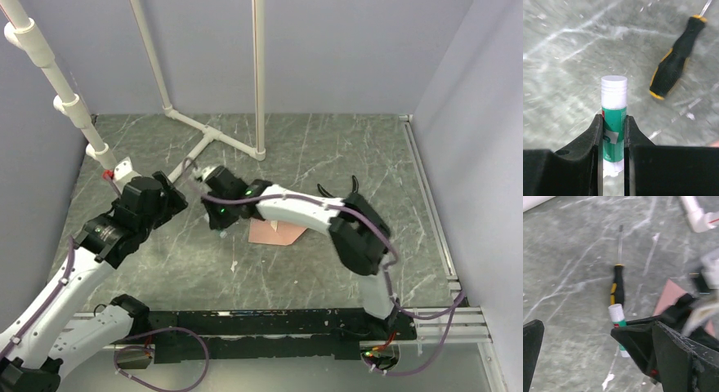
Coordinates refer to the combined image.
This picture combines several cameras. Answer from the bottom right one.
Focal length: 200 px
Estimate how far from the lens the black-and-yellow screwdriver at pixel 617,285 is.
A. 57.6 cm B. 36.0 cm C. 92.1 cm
B. 36.0 cm
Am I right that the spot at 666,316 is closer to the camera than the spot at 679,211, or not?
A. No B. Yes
B. Yes
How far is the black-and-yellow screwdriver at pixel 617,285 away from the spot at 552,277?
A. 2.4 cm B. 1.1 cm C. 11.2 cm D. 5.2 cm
C. 11.2 cm
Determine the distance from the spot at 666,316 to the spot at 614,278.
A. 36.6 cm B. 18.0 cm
B. 18.0 cm
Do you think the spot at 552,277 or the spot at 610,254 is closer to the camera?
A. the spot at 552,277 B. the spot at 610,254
A. the spot at 552,277
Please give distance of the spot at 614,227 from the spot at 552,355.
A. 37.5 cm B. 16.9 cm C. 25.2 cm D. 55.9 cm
C. 25.2 cm
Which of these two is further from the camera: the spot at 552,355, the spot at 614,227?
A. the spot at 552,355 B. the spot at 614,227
B. the spot at 614,227
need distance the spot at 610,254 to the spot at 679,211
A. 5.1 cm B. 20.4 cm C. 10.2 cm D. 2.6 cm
B. 20.4 cm
